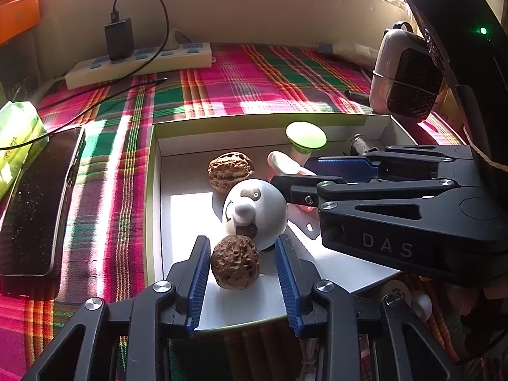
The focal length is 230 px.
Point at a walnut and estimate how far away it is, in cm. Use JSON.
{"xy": [235, 259], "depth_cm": 11.0}
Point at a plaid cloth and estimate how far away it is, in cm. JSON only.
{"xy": [249, 367], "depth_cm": 9.8}
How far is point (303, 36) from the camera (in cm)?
46.0
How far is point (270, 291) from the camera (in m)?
0.13
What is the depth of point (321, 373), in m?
0.04
